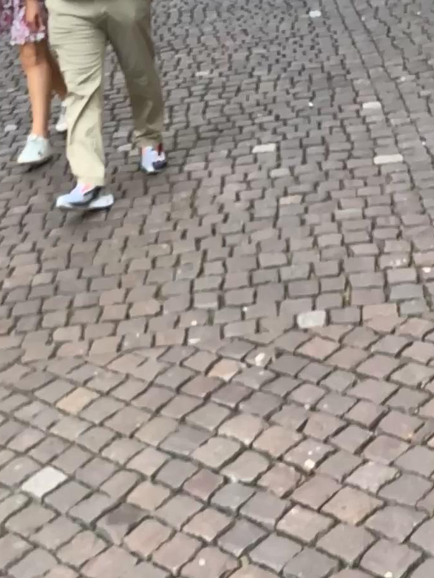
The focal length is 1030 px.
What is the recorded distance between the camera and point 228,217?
3891 mm

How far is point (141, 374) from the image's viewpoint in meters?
2.93

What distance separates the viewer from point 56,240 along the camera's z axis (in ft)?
13.1

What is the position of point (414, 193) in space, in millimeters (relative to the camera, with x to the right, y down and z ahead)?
(726, -351, 3844)

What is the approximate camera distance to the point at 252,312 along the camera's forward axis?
3164 millimetres

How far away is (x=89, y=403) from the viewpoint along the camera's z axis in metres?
2.84

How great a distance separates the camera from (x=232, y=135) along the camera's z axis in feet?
15.3

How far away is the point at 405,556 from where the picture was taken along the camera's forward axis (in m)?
2.08

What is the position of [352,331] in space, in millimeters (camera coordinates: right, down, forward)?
(387, 123, 2959)

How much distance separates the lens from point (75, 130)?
4649mm

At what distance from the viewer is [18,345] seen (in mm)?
3237

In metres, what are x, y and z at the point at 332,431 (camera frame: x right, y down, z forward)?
(0.28, 0.35, 2.52)
